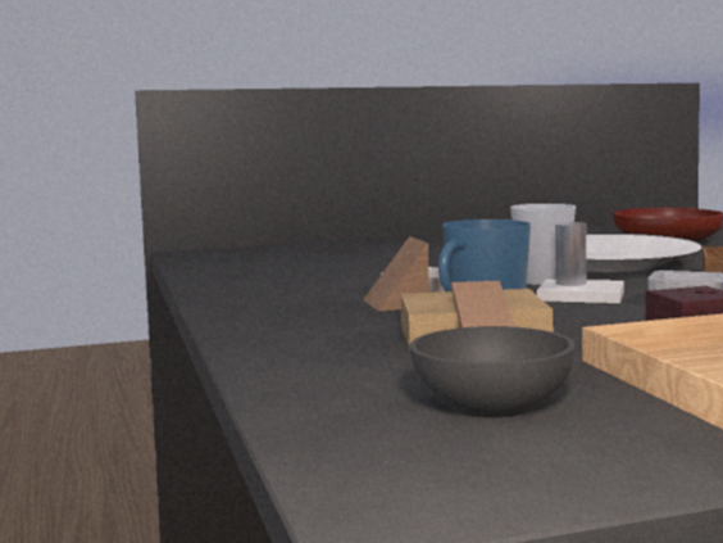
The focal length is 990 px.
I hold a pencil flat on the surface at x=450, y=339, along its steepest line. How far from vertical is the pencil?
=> Around 7 degrees.
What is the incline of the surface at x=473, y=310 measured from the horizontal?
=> Around 19 degrees.
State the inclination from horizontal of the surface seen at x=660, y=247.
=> Around 22 degrees.
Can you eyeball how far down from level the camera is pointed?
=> Around 9 degrees.
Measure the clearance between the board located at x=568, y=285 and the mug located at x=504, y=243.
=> Around 0.014m.
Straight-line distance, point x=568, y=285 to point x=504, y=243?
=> Around 0.116m.
